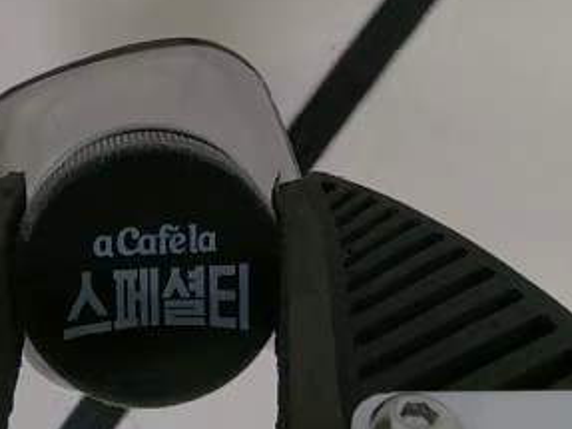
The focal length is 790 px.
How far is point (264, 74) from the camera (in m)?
0.313
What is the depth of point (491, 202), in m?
0.328
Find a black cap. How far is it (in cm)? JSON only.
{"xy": [148, 246], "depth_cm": 10.6}
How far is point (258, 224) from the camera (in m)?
0.107
